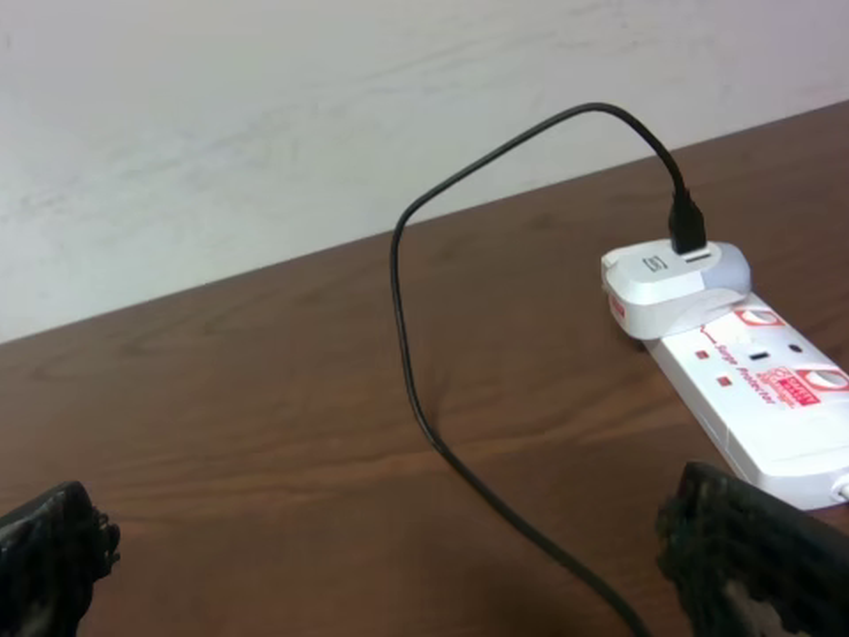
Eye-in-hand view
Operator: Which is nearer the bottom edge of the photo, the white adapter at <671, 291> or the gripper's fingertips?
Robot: The gripper's fingertips are closer to the bottom edge than the white adapter at <671, 291>.
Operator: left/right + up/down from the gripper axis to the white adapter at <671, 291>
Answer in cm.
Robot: Go 15.7 centimeters right and 4.2 centimeters down.
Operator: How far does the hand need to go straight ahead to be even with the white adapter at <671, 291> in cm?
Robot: About 20.9 centimeters, forward only.
